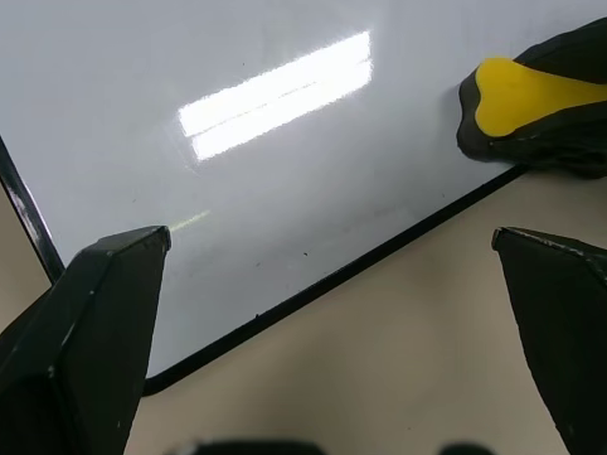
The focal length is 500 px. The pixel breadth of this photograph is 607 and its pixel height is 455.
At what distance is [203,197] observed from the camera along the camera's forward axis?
157 millimetres

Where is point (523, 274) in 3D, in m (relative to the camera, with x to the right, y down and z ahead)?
(0.042, 0.009, 0.097)

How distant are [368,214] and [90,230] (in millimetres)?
93

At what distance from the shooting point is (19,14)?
141 mm

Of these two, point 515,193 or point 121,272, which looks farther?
point 515,193

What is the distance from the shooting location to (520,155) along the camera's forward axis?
0.606ft

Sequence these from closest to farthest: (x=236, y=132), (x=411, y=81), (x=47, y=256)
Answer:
(x=47, y=256) → (x=236, y=132) → (x=411, y=81)

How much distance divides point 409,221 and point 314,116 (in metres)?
0.05

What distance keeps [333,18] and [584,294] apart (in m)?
0.14

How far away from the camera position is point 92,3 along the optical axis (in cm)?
14.8

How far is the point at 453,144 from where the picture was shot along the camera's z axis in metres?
0.20

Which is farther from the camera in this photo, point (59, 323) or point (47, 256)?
point (47, 256)

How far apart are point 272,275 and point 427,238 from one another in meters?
0.06

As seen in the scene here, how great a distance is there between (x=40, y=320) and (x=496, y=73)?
176mm

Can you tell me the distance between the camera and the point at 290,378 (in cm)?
15.8

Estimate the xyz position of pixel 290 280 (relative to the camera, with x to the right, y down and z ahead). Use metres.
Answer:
(-0.004, 0.017, 0.165)

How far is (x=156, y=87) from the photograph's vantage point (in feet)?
0.51

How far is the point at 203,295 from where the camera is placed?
6.10 inches

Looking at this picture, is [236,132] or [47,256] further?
[236,132]

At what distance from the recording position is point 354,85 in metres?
0.18

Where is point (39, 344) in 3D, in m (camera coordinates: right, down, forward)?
(-0.033, 0.015, 0.061)

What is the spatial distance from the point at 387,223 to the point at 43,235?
112 mm

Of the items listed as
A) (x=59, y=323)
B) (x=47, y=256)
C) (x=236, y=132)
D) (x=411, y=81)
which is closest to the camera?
(x=59, y=323)
